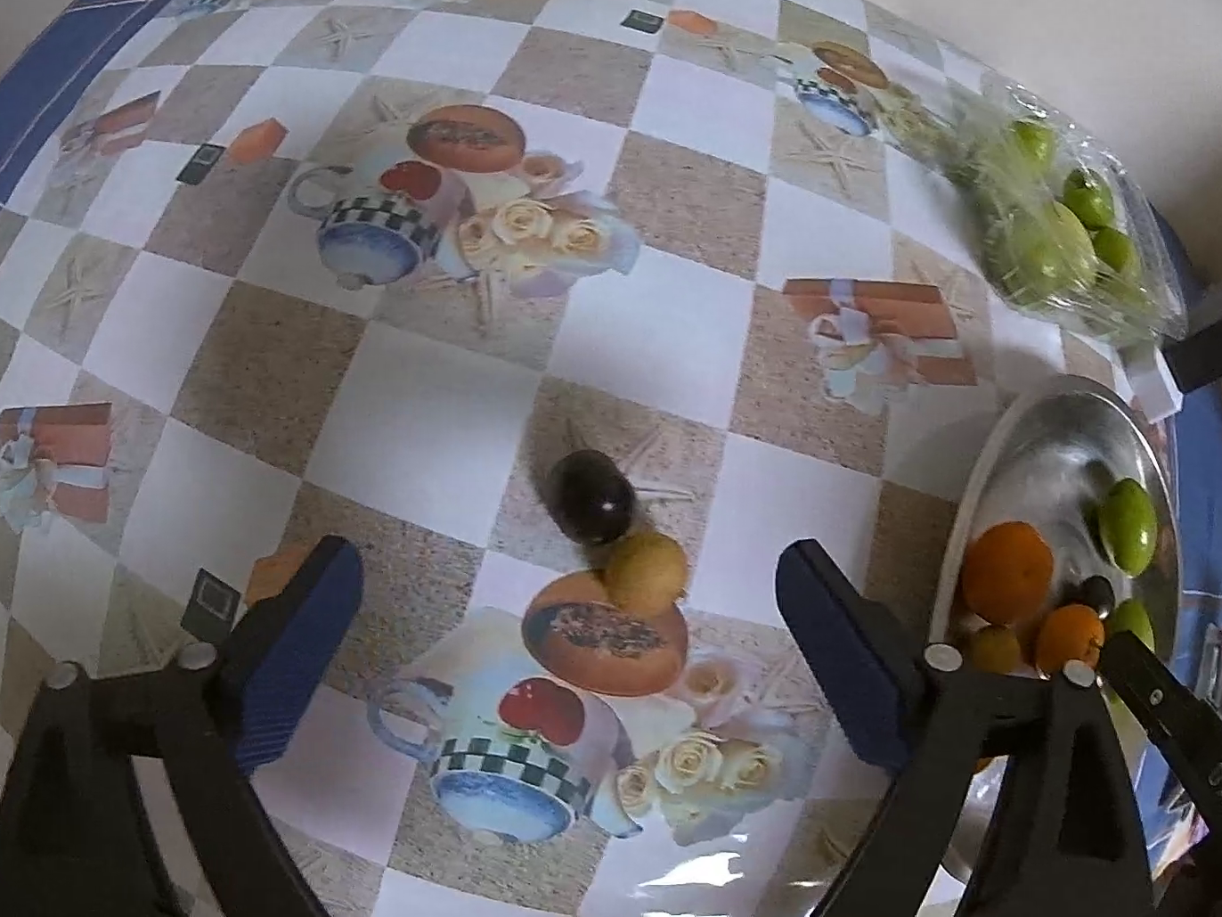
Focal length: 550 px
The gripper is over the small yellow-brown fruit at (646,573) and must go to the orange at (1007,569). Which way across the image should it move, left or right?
Right.
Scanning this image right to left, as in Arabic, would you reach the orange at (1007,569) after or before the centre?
Before.
